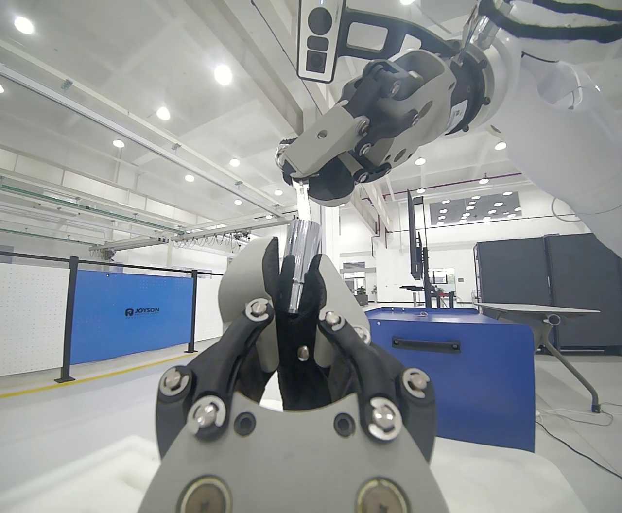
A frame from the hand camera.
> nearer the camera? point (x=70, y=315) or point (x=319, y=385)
Point (x=319, y=385)
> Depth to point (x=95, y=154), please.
4.32 m
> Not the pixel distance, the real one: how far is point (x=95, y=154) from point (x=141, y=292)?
3.57 m
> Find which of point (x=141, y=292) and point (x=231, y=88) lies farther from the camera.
Point (x=231, y=88)
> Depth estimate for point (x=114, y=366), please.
2.53 m
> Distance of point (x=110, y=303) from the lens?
2.51 m
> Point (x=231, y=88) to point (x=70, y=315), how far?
3.90 m
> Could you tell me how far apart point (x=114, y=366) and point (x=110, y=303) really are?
0.72 m
